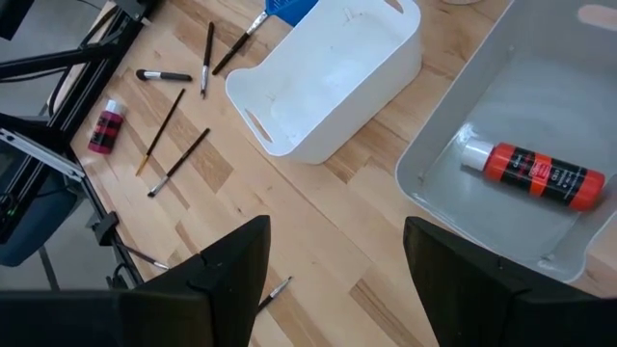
> If horizontal pixel positions are counted from the image's left edge, is the white cap located at (478, 148)'s value larger or smaller than the gripper's?
larger
> In an unaltered print of this photo, which half, right or left, should you tell a friend to check for the red bottle located at (557, 181)?
right
> On which side of the white cap located at (478, 148), left or right as the camera sees it, should a brace go so it doesn't tip when the gripper pulls it sideways?
left
